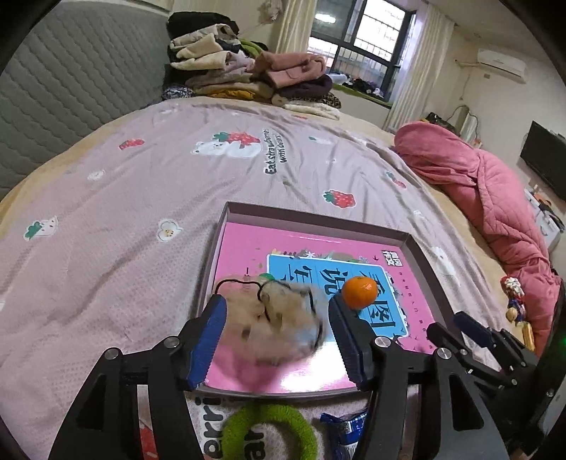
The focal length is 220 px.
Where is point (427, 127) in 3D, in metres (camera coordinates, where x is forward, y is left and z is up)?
(0.630, -0.590, 0.460)

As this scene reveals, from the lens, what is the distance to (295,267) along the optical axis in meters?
0.26

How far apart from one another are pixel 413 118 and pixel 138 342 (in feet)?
10.67

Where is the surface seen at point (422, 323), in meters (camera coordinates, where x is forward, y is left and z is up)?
(0.224, -0.184, -0.104)

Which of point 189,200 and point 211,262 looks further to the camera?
point 189,200

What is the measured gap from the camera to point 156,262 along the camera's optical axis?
21.2 cm

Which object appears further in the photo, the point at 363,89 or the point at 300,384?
the point at 363,89

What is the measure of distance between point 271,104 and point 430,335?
46.09 inches

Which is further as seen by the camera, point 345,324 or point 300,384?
point 300,384

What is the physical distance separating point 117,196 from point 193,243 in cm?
16.6

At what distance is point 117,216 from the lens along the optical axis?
237 mm

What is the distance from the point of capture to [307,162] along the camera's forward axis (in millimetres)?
473

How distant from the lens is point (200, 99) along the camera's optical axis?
797 mm

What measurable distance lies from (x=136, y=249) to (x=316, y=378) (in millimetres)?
230

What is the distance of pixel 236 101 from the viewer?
0.90 m

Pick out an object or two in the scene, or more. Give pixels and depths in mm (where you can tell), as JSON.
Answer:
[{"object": "shallow box lid", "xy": [226, 230], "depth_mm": 273}, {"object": "mandarin orange", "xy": [359, 291], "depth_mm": 215}, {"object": "green hair band", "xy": [272, 432]}, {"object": "beige mesh scrunchie", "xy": [279, 322]}, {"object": "pink quilt", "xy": [495, 198]}]

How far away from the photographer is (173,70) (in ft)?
2.61

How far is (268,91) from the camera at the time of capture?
942 millimetres
